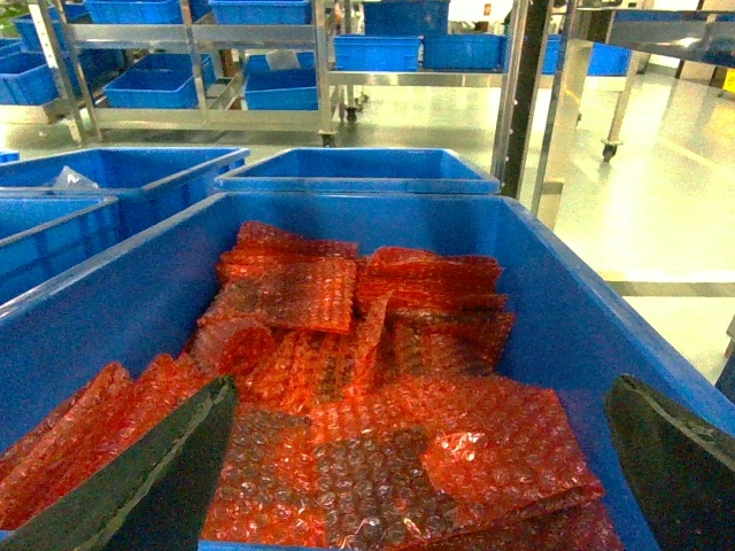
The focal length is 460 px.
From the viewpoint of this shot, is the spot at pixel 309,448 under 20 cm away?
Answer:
no
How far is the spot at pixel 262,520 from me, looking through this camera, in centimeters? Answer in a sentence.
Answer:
The spot at pixel 262,520 is at a depth of 21.4 cm.
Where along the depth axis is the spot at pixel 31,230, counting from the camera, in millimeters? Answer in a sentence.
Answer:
The distance between the lens and the spot at pixel 31,230 is 411 mm.
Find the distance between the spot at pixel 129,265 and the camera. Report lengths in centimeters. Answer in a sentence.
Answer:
The z-distance from the camera to the spot at pixel 129,265 is 34.1 cm.
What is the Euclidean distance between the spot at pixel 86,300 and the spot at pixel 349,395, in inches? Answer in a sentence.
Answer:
The distance from the spot at pixel 86,300 to the spot at pixel 349,395 is 7.1 in.
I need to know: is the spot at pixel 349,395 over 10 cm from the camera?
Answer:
yes
